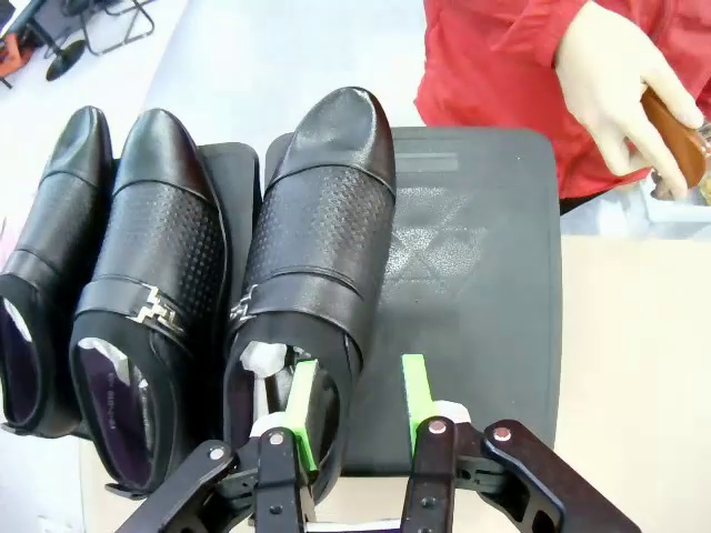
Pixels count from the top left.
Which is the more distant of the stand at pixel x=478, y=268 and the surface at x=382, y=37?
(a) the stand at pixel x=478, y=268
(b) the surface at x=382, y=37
b

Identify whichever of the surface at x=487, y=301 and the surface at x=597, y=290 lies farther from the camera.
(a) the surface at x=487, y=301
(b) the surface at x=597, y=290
b

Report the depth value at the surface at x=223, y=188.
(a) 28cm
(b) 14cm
a

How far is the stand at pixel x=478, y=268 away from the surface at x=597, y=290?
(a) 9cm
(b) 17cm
b

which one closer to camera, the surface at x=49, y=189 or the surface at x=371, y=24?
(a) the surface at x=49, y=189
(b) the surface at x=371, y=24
a

